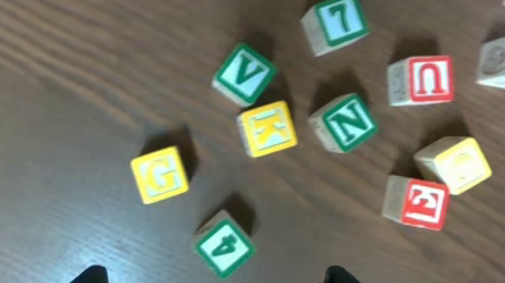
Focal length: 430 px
1. If this photo were printed on thin paper and viewed through the back against a light, would the yellow block at pixel (157, 167) appear to the left or right of the green-framed cube at pixel (244, 74)?
right
2. If the green-framed cube at pixel (244, 74) is dragged toward the yellow block at pixel (157, 167), which side of the green-framed cube at pixel (244, 74) leads, left or right?
left
